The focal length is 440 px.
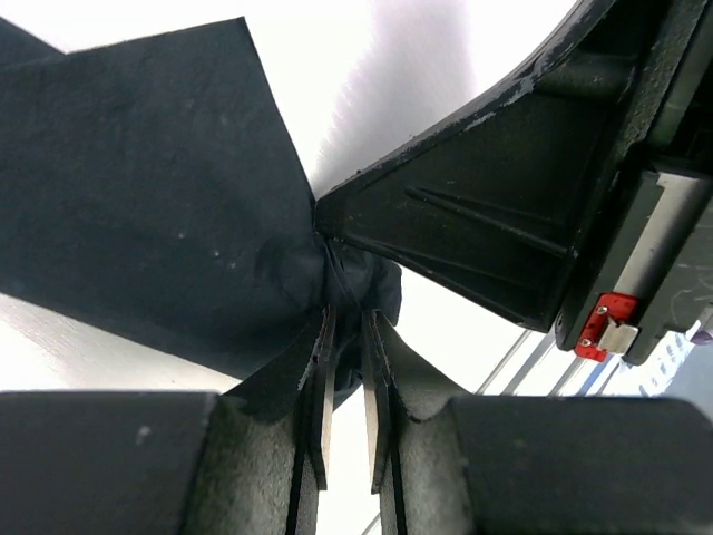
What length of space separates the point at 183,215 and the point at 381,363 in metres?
0.075

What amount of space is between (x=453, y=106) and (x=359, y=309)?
0.090 metres

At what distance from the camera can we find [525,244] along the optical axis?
122 mm

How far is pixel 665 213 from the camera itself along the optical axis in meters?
0.088

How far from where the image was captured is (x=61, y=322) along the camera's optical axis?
12.6cm

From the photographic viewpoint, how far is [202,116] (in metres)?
0.129

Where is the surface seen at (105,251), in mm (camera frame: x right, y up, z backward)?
(-71, 5, -122)

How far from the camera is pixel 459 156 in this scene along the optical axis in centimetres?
11.9

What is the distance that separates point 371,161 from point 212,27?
67 mm

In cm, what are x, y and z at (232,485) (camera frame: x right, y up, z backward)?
(-1.2, -2.1, -4.2)

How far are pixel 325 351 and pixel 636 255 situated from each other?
74 mm

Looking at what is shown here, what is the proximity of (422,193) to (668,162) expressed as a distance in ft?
0.194

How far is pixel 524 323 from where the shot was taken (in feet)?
0.395

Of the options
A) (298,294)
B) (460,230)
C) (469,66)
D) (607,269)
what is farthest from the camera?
(469,66)

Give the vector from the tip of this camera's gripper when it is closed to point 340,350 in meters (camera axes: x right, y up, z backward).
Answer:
(-0.003, -0.009, 0.000)

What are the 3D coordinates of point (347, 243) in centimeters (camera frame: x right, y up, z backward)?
(-0.4, 0.9, -14.7)

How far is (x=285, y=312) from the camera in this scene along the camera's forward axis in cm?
15.0

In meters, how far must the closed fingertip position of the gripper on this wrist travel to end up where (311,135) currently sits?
0.066

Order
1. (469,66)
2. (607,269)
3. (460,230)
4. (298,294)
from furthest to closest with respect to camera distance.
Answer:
1. (469,66)
2. (298,294)
3. (460,230)
4. (607,269)

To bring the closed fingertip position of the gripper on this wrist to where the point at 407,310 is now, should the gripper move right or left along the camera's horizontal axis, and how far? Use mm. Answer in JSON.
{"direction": "right", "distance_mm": 24}

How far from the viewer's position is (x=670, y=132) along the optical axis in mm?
88

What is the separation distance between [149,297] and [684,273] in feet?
0.451

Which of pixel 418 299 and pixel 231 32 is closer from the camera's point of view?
pixel 231 32

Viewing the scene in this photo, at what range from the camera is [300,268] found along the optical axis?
0.148m

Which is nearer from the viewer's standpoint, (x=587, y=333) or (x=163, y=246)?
(x=587, y=333)

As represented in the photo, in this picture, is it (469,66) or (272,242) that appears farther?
(469,66)

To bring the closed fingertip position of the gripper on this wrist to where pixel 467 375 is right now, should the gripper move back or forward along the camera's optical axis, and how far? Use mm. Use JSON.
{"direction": "forward", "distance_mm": 55}
